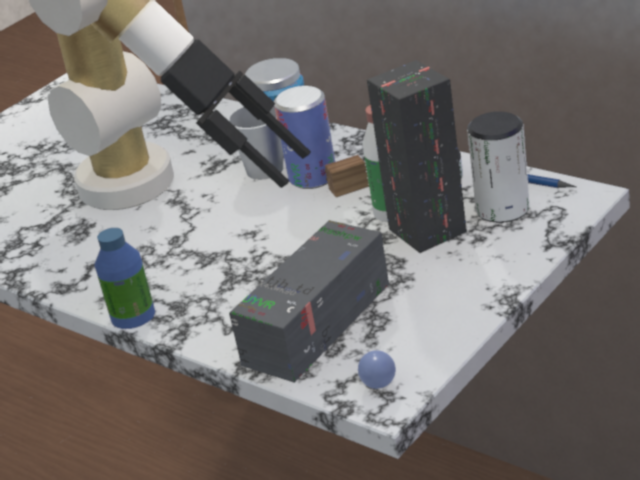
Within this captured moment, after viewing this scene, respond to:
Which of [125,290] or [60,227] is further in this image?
[60,227]

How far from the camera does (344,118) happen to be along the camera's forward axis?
7.470 feet

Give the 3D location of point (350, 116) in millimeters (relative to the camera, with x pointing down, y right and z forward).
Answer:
(-211, 52, 2265)

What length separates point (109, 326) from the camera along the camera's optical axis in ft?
5.105

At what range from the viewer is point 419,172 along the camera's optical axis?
153.0 cm

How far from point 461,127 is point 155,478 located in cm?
97.6

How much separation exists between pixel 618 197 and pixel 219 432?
50.78 inches

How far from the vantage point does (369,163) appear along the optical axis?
1.618 m

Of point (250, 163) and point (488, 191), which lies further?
point (250, 163)

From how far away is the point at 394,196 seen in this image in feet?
5.195

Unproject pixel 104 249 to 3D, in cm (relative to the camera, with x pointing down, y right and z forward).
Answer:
(1.1, -24.4, 150.2)

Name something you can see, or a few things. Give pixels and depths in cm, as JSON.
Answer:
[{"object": "block", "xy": [346, 176], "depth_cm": 171.0}, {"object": "can", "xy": [310, 130], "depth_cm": 170.0}]

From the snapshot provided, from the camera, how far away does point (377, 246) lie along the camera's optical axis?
1499mm

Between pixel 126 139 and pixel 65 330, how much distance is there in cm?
140.3

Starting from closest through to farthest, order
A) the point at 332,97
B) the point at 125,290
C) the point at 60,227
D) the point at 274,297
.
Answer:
the point at 274,297 < the point at 125,290 < the point at 60,227 < the point at 332,97

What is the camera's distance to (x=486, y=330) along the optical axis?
144.0 centimetres

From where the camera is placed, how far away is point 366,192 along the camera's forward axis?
172.1cm

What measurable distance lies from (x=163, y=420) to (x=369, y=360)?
57.31 inches
